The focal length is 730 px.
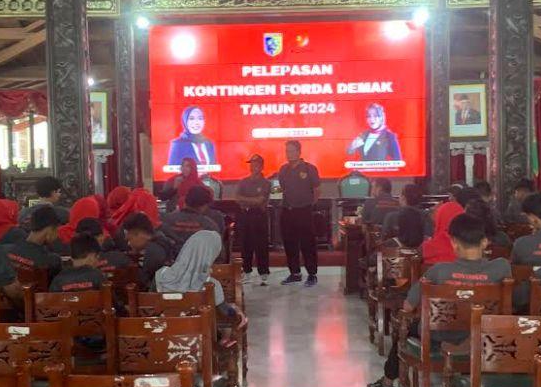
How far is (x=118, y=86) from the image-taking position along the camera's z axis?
10.6 meters

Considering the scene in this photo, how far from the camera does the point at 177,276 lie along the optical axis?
3.61 meters

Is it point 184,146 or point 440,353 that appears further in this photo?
point 184,146

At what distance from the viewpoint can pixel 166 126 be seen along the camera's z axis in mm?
11338

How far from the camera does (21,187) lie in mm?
12321

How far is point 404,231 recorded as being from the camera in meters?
5.02

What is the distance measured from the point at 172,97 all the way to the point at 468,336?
861 cm

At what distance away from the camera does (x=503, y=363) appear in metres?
2.54

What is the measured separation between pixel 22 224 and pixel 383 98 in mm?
6868

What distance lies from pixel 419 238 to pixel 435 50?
256 inches

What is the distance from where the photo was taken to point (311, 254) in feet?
24.5

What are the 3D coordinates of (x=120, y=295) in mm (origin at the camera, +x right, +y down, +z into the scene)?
(-808, 549, 3920)

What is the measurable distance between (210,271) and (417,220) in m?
1.76

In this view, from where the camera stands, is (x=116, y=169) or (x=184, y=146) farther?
(x=116, y=169)

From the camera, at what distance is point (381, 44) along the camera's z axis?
11422mm

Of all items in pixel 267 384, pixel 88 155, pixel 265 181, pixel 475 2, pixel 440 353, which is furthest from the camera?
pixel 475 2

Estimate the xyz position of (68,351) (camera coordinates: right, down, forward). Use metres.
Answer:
(-0.68, 0.53, 2.44)

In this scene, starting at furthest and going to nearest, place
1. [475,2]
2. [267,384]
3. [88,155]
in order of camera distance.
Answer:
[475,2] → [88,155] → [267,384]

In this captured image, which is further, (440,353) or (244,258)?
(244,258)

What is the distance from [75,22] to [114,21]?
494 cm

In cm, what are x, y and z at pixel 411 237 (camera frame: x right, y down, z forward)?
(97, 30, 501)

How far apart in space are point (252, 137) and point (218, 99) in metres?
0.79

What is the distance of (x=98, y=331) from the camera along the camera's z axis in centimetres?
302
